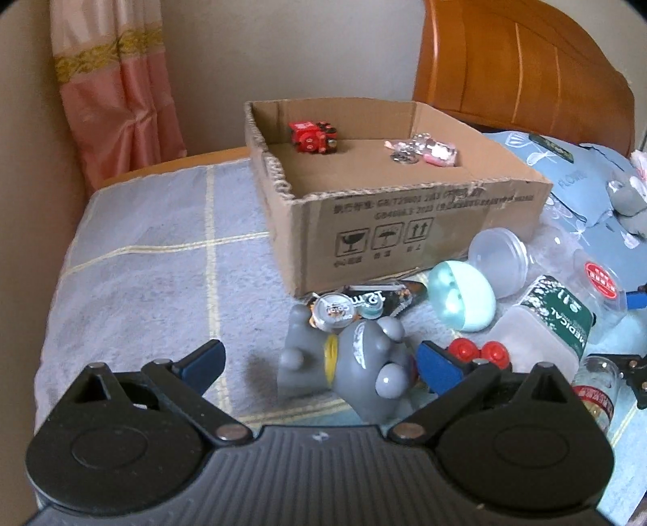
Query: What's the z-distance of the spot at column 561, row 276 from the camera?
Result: 23.5 centimeters
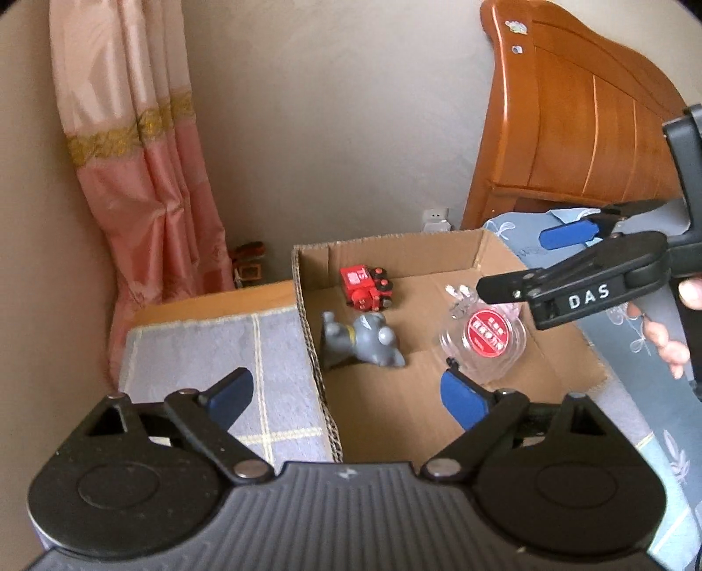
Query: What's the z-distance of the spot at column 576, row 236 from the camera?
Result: 21.9 centimeters
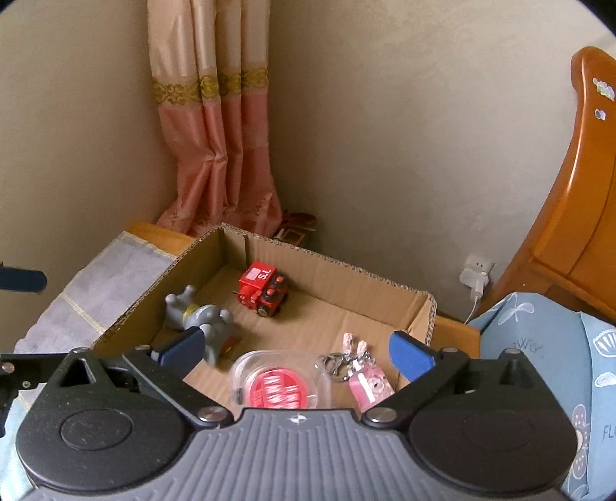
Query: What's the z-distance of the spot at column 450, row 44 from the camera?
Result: 44.3 centimeters
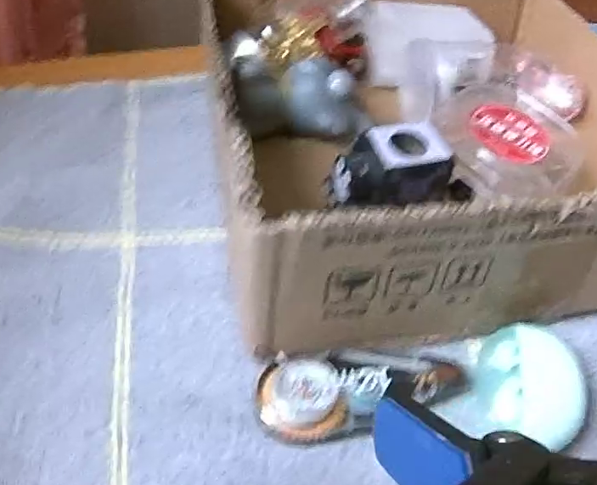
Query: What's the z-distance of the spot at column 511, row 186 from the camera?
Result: 27.8 centimeters
